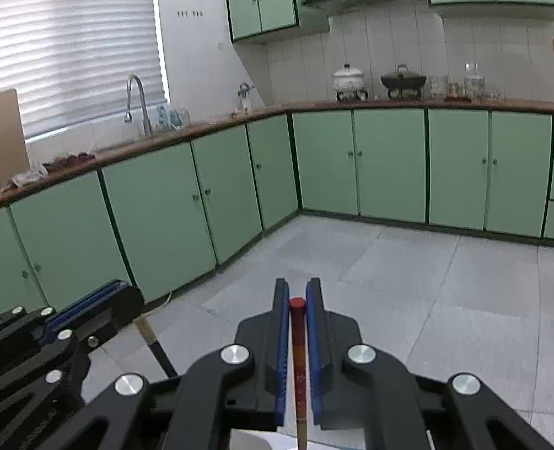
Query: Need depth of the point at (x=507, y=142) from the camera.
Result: ~1.41 meters
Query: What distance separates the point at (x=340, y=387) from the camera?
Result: ~0.07 meters
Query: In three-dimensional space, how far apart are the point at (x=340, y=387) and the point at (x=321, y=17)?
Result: ~2.60 meters
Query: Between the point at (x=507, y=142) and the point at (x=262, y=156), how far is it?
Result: ~1.43 meters
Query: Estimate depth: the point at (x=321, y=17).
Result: ~2.14 meters
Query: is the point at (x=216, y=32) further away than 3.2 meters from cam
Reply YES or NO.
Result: NO
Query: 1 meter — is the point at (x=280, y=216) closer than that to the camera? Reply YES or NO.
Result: NO
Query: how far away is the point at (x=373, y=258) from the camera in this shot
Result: ~1.76 meters
